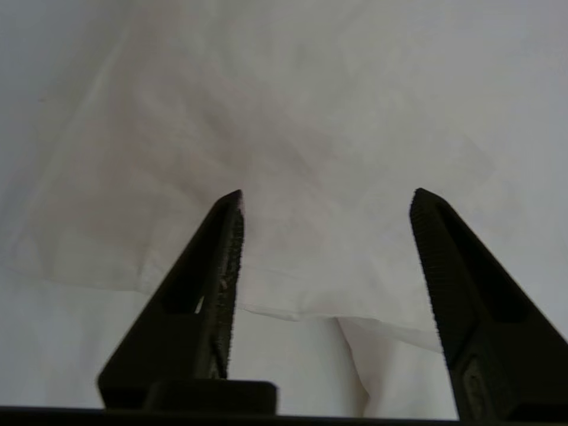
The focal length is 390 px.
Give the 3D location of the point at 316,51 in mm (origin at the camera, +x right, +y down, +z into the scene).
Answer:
(12, -61, 145)

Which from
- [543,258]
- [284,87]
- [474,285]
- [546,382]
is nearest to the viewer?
[546,382]

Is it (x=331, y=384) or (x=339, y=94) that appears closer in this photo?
(x=339, y=94)

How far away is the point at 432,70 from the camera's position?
0.540 ft

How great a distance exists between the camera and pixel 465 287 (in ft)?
0.299

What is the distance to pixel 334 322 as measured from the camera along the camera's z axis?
245mm

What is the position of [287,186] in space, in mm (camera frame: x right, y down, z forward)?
(2, -11, 155)

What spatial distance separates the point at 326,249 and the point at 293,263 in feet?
0.054

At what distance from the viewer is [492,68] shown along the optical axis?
18.1 centimetres

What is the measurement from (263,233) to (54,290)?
0.282ft

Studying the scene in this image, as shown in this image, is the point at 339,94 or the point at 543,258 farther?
the point at 543,258

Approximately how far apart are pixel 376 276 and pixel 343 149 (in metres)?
0.064

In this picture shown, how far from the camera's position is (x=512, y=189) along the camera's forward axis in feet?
0.685

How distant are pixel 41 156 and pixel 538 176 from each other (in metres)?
0.250

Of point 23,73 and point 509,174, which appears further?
point 509,174

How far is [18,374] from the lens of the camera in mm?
150

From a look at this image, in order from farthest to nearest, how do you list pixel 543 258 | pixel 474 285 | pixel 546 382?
pixel 543 258 > pixel 474 285 > pixel 546 382

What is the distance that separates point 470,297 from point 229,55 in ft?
0.361

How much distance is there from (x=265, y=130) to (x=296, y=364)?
0.151 metres

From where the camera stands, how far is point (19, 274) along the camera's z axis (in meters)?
0.146

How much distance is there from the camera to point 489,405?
0.077 metres

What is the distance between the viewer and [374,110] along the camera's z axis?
160 millimetres

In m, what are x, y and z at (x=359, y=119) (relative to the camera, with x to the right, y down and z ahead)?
(0.031, -0.039, 0.158)
